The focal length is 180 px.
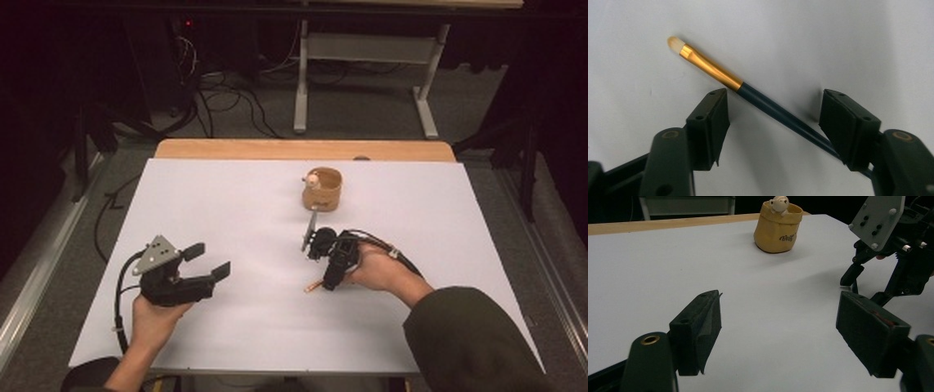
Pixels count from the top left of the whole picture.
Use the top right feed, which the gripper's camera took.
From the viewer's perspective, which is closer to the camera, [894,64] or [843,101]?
[843,101]

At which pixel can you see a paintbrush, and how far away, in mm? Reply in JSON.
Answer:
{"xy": [767, 107], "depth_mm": 99}

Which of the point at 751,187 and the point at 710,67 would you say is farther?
the point at 751,187

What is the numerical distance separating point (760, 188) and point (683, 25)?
0.11 meters

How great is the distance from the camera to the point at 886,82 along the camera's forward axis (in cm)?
10.6

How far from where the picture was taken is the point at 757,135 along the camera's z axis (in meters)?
0.11

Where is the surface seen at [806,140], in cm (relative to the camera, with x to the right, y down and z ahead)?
(2.9, 2.7, 11.2)

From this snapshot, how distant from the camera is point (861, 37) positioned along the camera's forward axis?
99mm

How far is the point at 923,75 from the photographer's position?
4.19 inches

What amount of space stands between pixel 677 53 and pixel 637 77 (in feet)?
0.09

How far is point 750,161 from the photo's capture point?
0.11 metres

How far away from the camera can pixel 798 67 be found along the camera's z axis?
0.332 ft

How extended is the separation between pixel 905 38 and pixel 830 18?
1.81 inches

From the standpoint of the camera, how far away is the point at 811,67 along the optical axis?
4.00 inches

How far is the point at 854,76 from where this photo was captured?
0.10 metres

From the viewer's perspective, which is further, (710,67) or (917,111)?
(917,111)

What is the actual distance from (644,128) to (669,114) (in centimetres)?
1.8

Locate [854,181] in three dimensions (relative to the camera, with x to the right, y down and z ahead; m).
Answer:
(0.065, 0.058, 0.121)
